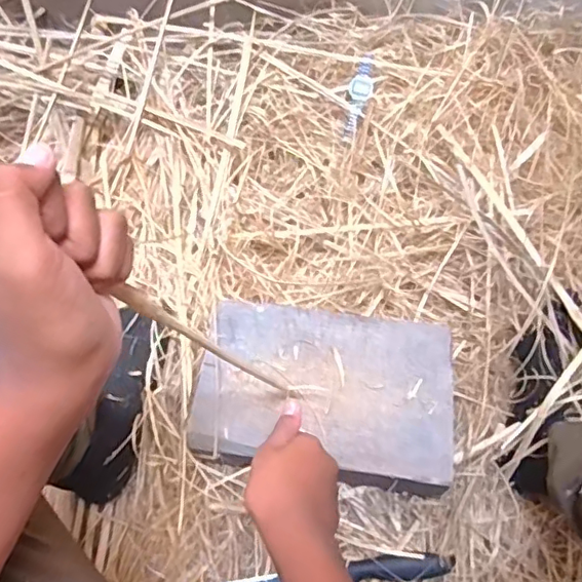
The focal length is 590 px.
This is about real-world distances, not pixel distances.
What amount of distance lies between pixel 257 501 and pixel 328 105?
1.961 ft

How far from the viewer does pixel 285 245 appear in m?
0.810

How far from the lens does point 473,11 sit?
0.855 metres

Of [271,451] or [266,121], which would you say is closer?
[271,451]

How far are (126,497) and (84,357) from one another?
0.506m

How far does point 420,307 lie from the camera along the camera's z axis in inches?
29.80

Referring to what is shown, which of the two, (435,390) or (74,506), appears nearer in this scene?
(435,390)

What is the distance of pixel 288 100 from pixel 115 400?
0.488m

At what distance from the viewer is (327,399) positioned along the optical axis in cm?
62.0

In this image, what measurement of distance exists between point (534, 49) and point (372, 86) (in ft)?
0.783

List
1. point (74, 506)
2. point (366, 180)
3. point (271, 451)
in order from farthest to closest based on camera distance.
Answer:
point (366, 180) > point (74, 506) > point (271, 451)

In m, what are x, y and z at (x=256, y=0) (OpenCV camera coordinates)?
(-0.055, -0.454, 0.917)

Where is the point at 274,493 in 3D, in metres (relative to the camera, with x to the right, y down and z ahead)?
(-0.013, 0.157, 0.457)

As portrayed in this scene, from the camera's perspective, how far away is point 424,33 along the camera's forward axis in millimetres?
896

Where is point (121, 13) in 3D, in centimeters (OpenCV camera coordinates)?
(-28.9, -47.2, 100.0)

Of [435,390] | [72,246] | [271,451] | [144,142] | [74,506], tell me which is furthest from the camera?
[144,142]

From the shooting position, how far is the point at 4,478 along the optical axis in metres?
0.267

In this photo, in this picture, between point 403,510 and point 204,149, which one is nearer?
point 403,510

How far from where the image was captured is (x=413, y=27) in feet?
2.947

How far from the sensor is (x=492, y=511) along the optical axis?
69.6 centimetres

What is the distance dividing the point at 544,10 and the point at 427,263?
1.391ft

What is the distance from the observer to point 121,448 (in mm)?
630

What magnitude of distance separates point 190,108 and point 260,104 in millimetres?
131
